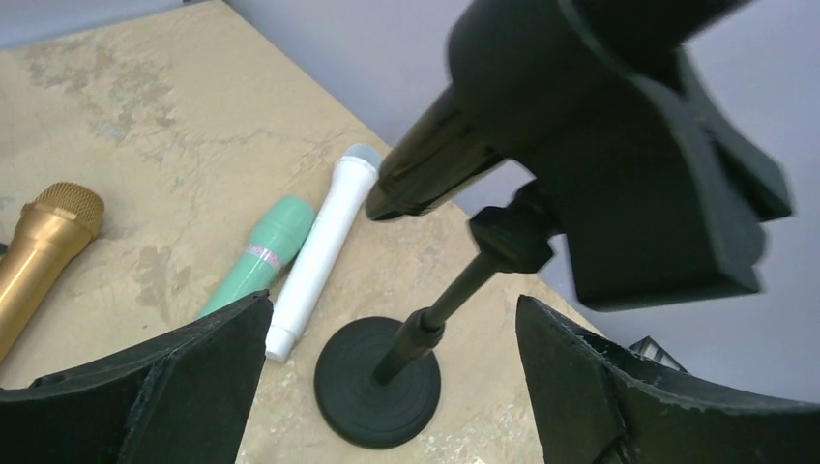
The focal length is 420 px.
In the frame, the gold microphone seen at (58, 226) relative to the white microphone seen at (357, 164) is on the left.
Vertical direction of the gold microphone seen at (58, 226) from the stand seen at (377, 379) in the frame: up
For the stand seen at (377, 379) to end up where the white microphone seen at (357, 164) is, the camera-frame move is 2.8 cm to the left, 18.9 cm up and 8.3 cm forward.
